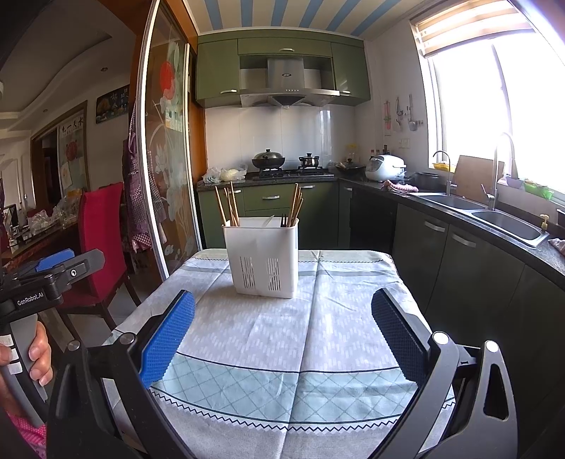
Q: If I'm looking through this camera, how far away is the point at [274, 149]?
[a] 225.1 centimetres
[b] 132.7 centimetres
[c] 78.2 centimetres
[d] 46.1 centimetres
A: [a] 225.1 centimetres
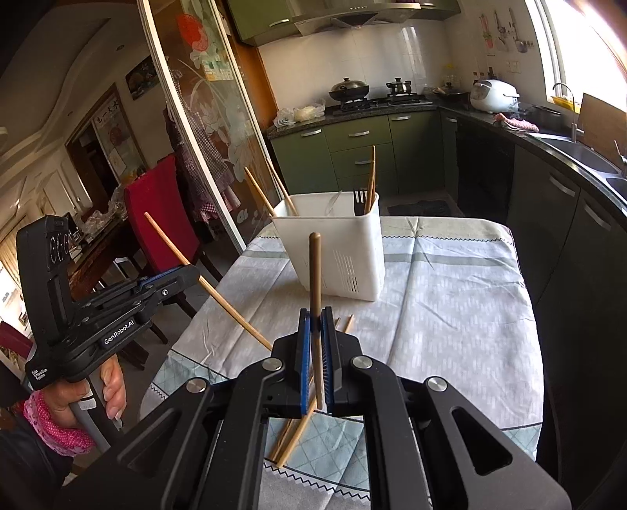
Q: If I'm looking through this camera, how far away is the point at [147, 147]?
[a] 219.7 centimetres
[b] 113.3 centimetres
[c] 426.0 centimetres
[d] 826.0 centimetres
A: [a] 219.7 centimetres
